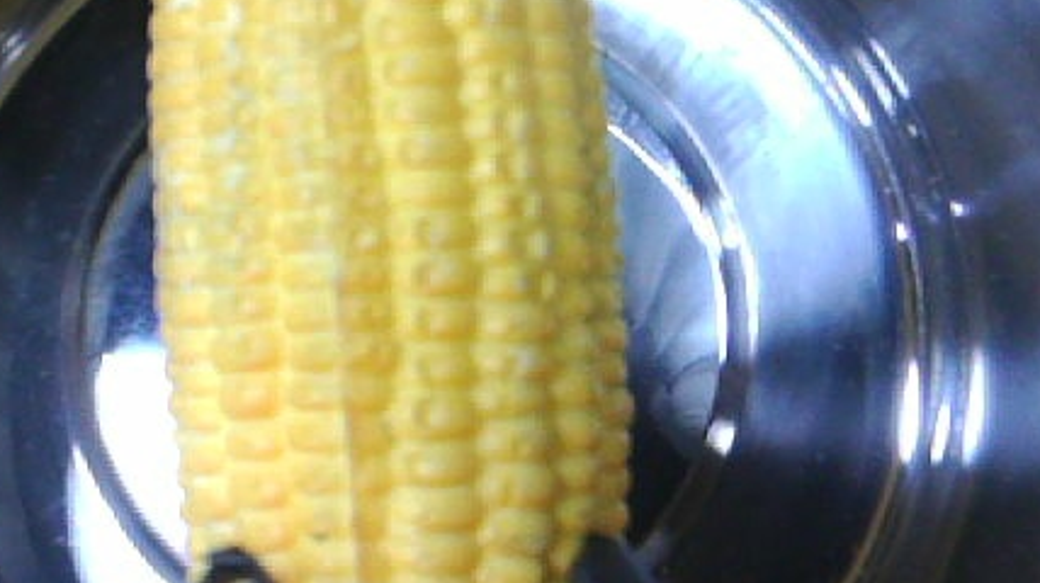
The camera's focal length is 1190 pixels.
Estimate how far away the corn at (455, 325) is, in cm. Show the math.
Actual size: about 3.9 cm
Opposite edges: (168, 345), (617, 315)
Size in pixels = sqrt((617 - 168)^2 + (345 - 315)^2) = 450 px
Depth = focal length * actual size / size in pixels = 1190 * 3.9 / 450 = 10.3 cm
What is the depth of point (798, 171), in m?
0.213
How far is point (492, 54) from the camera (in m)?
0.098
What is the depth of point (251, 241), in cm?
9.9
